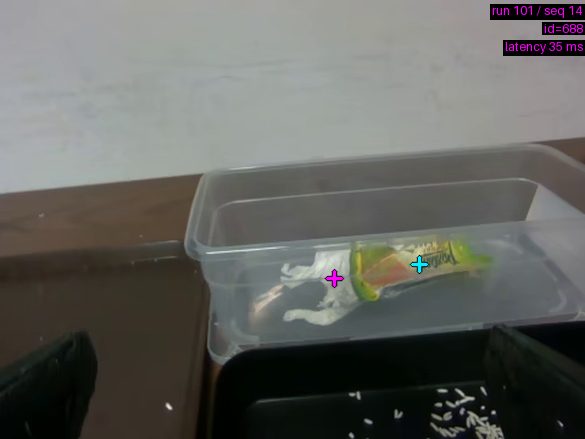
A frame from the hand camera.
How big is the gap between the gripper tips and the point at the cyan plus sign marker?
20.1 cm
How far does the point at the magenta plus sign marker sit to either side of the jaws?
3.6 cm to the right
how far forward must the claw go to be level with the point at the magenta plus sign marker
16.2 cm
